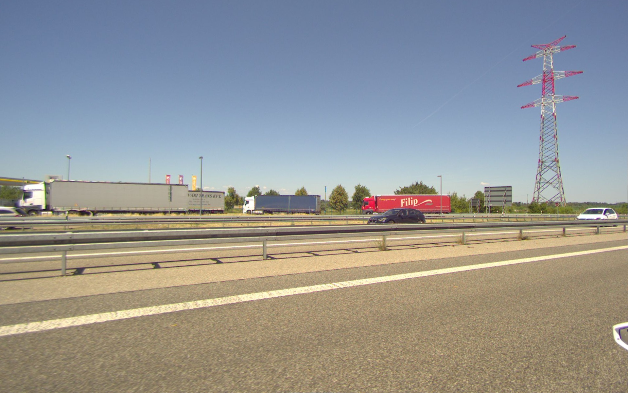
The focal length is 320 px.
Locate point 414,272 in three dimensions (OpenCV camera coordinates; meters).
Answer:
(1.99, 1.44, 6.51)

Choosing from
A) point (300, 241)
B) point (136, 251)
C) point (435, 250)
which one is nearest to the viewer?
point (136, 251)

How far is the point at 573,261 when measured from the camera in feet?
27.2

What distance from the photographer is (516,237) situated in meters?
13.5

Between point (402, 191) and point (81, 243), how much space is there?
7006cm

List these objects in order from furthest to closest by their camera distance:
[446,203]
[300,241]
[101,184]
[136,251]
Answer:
[446,203] > [101,184] > [300,241] > [136,251]

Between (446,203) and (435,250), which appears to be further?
(446,203)

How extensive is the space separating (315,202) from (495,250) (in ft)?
178

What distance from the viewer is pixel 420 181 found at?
253 feet

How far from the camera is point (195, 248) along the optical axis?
29.9 ft

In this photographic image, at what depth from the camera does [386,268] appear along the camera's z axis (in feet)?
22.4

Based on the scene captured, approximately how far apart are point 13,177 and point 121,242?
2867 inches

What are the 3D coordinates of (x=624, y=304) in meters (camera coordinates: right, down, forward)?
(4.70, 1.55, 4.91)

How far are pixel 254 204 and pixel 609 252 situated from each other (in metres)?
61.8

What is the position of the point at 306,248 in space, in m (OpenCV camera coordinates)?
(-0.30, 1.41, 9.56)

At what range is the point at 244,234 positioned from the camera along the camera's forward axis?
7499 mm

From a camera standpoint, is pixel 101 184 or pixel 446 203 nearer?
pixel 101 184

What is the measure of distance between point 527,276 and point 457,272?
1394 mm

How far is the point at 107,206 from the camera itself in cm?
3628

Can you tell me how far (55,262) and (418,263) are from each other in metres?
7.99

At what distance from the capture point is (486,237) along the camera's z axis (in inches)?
523

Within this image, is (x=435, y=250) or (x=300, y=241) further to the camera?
(x=300, y=241)

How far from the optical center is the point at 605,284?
6094 millimetres
